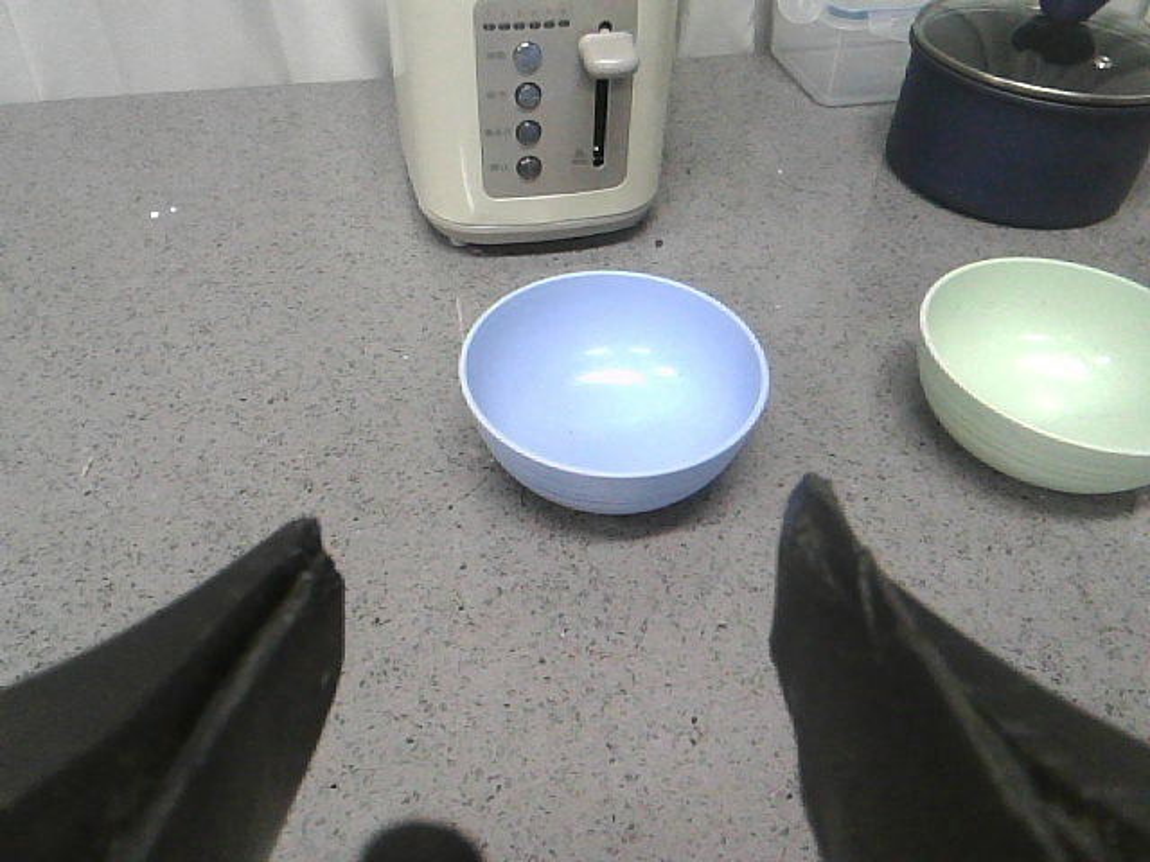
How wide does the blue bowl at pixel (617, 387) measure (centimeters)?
The blue bowl at pixel (617, 387): about 12.7cm.
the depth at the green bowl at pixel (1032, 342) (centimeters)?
45.1cm.
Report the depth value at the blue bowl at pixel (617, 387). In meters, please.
Roughly 0.437m from the viewpoint.
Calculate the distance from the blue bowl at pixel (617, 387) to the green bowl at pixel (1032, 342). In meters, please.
Looks like 0.213m.
